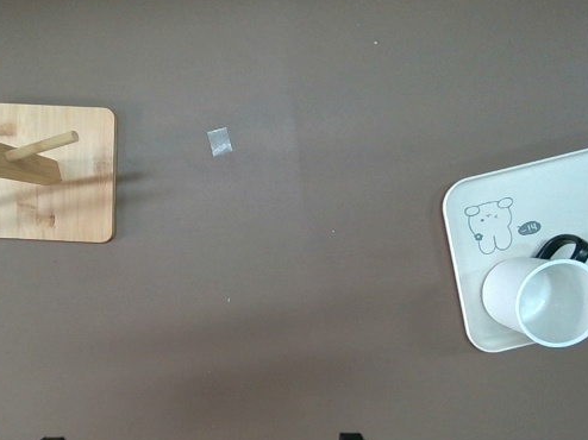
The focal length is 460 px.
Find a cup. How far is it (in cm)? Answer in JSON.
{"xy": [552, 301], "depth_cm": 56.8}
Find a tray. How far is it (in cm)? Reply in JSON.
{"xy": [501, 213], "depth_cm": 55.8}
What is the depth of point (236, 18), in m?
0.537
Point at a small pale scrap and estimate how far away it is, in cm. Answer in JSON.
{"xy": [219, 138], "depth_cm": 55.1}
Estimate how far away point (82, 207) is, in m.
0.555
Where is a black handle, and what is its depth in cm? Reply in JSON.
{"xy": [560, 239], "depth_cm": 54.3}
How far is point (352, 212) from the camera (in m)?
0.559
